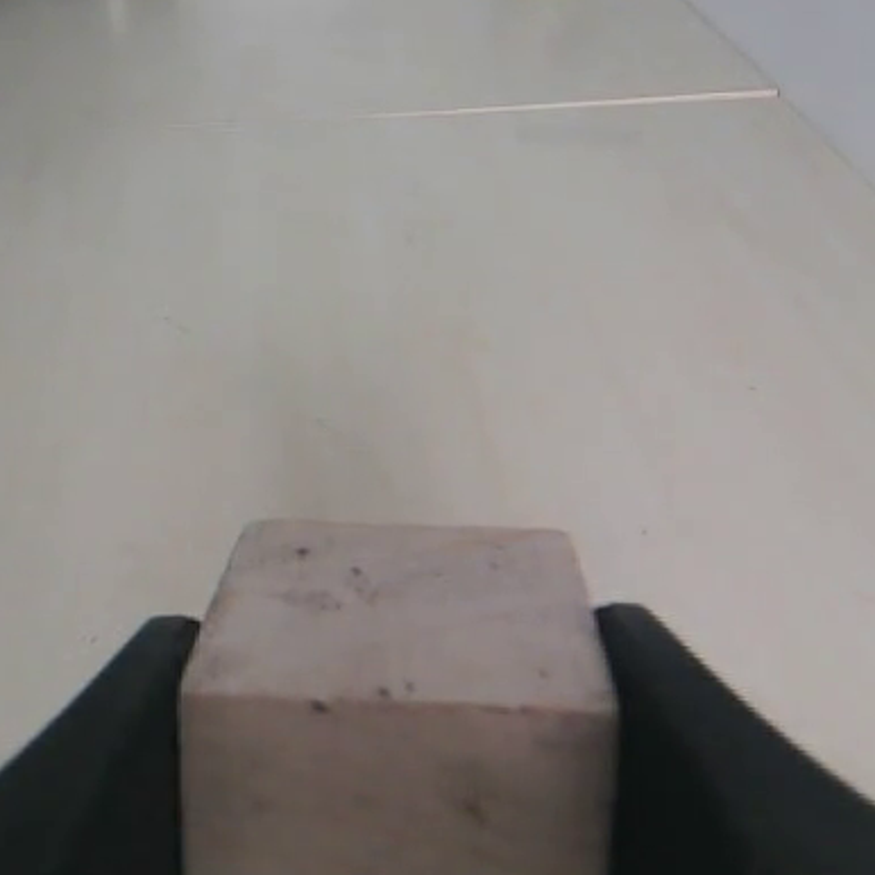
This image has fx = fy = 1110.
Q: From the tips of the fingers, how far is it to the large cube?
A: Approx. 2.1 cm.
